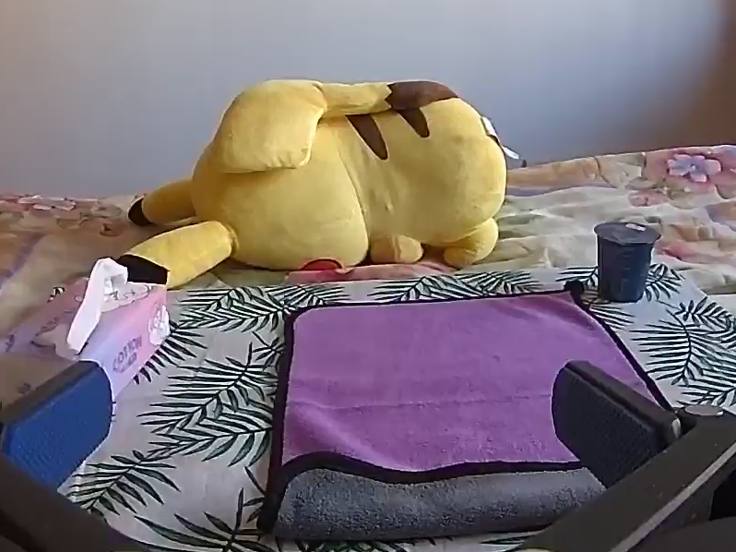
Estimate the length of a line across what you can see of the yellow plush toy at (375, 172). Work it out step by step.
True size ≈ 45.8 cm
Opposite edges: (161, 188), (504, 163)
Size in pixels = √((504 − 161)² + (188 − 163)²) = 344 px
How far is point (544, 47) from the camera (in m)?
1.763
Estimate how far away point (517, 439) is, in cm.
42.3
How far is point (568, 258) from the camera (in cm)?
79.7
